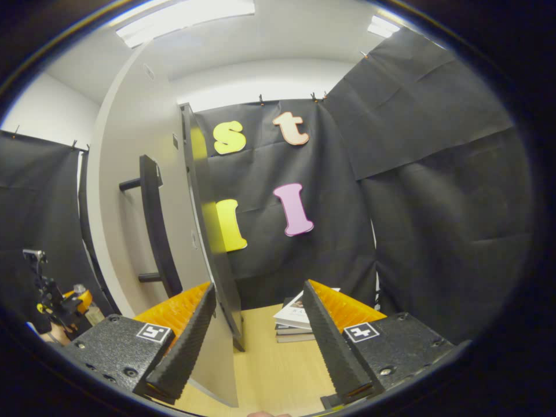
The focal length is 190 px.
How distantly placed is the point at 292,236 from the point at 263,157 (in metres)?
0.50

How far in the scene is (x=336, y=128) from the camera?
3.173 feet

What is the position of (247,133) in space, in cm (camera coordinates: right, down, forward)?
(-16.7, -48.9, 97.4)

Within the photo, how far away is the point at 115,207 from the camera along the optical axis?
10.6 cm

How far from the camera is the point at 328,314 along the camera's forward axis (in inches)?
3.63

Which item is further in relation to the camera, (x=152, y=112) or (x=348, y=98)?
(x=348, y=98)

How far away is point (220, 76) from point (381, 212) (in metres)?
1.46

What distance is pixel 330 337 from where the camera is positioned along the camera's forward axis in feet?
0.24

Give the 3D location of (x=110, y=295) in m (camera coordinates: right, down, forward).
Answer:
(-0.122, 0.074, 0.080)

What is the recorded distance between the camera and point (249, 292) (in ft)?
2.91

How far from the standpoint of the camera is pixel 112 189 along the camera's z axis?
4.09 inches

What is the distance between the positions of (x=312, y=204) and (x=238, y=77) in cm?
113.5

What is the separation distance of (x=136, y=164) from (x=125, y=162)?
28 millimetres

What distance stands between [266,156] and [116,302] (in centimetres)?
96.8

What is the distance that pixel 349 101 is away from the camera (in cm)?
79.0

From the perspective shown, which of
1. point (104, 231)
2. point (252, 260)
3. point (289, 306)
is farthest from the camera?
point (252, 260)

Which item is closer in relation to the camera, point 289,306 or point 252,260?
point 289,306

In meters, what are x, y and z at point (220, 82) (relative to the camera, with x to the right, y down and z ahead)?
(-0.373, -1.025, 0.986)

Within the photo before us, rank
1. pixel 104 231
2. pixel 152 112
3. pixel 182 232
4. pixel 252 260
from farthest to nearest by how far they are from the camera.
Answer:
pixel 252 260, pixel 182 232, pixel 152 112, pixel 104 231

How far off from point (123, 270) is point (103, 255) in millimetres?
22

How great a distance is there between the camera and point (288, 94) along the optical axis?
101.5 cm

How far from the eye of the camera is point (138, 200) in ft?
0.49

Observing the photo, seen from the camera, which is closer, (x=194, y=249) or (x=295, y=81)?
(x=194, y=249)
